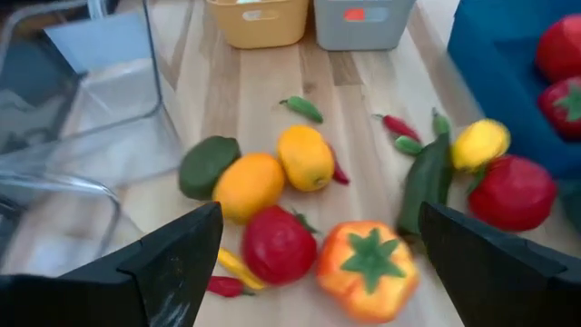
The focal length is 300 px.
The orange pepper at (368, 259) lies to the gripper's right.
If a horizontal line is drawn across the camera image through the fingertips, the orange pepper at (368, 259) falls below it.
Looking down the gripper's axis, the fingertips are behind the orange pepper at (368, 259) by 9 cm.
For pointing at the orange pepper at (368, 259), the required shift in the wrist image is down.
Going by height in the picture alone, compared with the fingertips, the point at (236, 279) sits lower.
